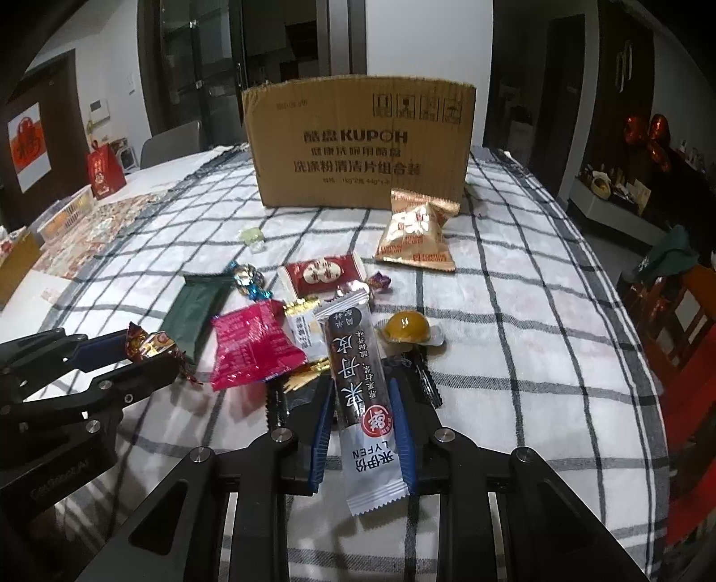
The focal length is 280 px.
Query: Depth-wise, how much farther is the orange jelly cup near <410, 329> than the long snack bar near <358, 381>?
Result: The orange jelly cup near <410, 329> sits 47 millimeters further back.
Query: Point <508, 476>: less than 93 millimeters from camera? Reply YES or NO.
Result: YES
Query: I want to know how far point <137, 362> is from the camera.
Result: 100 millimeters from the camera.
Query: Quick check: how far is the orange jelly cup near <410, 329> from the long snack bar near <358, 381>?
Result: 59 millimeters or so.
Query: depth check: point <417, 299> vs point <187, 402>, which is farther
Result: I'd go with point <417, 299>.
